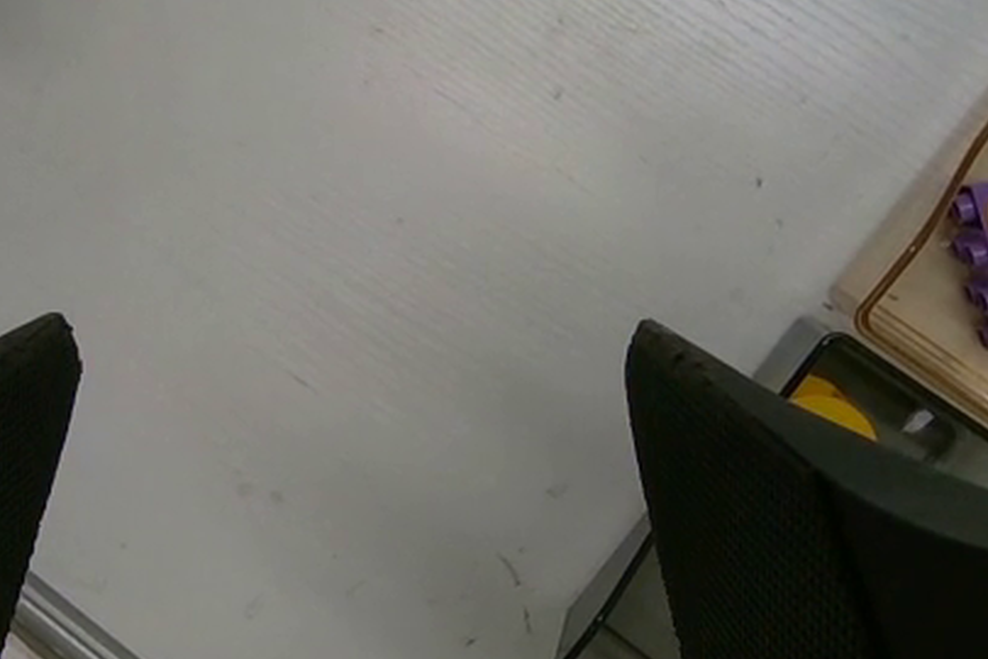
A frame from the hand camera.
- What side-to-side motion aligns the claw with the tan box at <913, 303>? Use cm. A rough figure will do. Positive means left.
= -19
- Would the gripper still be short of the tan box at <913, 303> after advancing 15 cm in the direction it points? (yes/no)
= no
